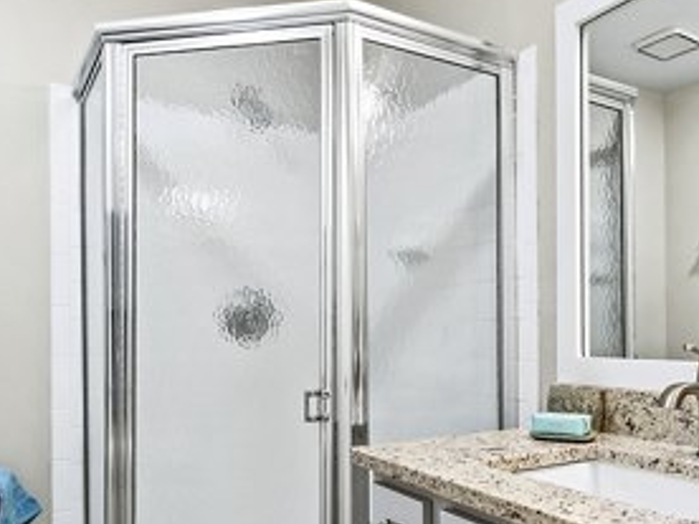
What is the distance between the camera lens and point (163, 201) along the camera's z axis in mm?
1933

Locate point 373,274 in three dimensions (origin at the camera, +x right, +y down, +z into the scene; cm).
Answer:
(7, 4, 173)

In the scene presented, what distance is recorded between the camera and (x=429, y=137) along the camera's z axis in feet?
6.11

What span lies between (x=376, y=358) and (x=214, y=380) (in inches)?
18.3

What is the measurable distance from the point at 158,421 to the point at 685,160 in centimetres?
141

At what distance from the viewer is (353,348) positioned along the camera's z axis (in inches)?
65.4

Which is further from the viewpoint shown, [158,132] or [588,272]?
[158,132]

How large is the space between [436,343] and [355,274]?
0.30m

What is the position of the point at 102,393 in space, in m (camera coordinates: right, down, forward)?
(-0.64, 0.36, 1.98)

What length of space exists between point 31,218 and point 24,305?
255 mm

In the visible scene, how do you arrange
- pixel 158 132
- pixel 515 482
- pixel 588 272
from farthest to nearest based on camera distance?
1. pixel 158 132
2. pixel 588 272
3. pixel 515 482

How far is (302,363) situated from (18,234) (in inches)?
40.9

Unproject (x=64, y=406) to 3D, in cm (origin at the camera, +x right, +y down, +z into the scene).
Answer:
(-84, 45, 227)

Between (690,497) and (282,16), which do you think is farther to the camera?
(282,16)

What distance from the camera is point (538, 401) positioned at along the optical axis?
5.74 ft

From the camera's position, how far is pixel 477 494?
981 millimetres

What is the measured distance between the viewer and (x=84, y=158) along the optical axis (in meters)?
2.30

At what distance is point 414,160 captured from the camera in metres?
1.84

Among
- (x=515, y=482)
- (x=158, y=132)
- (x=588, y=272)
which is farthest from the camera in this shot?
(x=158, y=132)

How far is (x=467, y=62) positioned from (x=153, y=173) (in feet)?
2.81

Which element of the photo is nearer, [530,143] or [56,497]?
[530,143]

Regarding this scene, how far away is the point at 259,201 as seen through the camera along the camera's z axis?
1.86 m

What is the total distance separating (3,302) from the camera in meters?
2.25
